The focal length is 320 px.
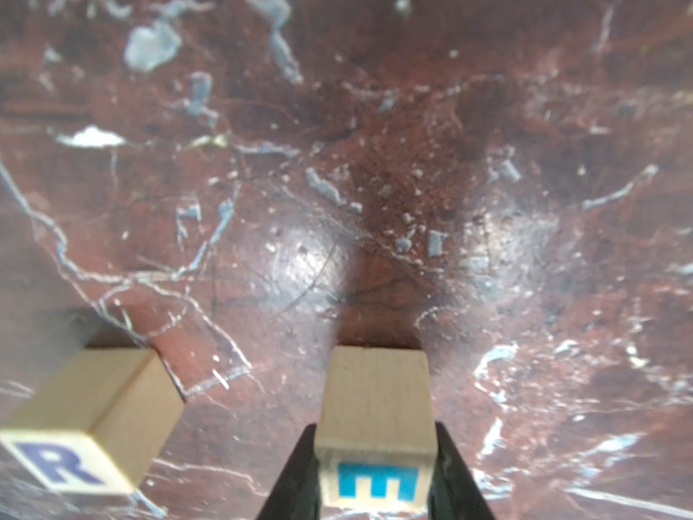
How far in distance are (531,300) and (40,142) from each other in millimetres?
132

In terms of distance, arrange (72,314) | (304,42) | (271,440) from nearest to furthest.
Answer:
(304,42), (72,314), (271,440)

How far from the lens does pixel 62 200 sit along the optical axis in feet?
0.304

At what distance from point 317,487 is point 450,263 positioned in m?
0.064

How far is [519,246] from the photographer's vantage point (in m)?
0.080

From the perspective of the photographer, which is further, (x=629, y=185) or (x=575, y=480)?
(x=575, y=480)

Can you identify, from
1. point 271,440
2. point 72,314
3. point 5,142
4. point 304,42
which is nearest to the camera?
point 304,42

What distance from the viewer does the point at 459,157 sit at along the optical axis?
7.1 centimetres

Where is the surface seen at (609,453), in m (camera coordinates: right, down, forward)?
(0.100, 0.069, 0.116)

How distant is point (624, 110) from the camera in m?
0.062

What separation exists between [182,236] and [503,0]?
0.091 metres

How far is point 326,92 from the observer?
69 mm

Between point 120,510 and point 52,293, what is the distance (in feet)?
0.470

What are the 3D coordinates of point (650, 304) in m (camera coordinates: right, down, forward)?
(0.084, 0.011, 0.082)

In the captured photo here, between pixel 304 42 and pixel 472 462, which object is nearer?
pixel 304 42

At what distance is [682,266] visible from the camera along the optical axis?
76 millimetres

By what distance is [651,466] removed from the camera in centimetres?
11.6

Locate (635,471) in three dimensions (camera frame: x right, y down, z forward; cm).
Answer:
(11.3, 7.7, 11.9)

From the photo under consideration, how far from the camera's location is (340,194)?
0.080 m

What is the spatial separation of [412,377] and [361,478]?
27mm

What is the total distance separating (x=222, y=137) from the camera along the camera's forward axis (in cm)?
7.7

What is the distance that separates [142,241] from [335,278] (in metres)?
0.055
